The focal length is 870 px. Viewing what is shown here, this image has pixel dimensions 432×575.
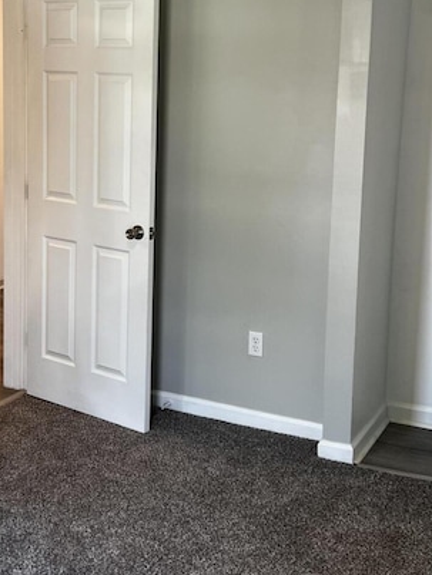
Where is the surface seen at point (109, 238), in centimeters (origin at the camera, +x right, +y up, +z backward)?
(-49, 23, -395)

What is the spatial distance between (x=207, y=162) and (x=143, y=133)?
37cm

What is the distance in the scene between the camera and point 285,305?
396cm

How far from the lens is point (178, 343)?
4252 mm

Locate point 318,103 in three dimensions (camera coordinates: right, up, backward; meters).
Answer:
(0.44, 0.79, -3.71)

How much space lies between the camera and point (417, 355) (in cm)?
424

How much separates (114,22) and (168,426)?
73.6 inches

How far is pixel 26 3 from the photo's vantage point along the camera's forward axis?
3985 millimetres

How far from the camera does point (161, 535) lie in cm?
320

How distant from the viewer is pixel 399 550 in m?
3.17

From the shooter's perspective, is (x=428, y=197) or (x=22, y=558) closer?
(x=22, y=558)

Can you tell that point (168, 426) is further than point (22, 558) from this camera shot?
Yes

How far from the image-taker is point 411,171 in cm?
405

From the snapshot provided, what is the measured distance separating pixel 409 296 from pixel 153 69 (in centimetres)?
161

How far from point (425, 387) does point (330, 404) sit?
2.22 feet

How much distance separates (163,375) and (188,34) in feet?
5.39

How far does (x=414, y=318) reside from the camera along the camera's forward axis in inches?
166

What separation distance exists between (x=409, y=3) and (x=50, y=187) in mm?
1843

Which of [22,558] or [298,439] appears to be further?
[298,439]

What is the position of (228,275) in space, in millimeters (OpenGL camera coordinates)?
(57, 59, -4054)

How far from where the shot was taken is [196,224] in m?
4.07
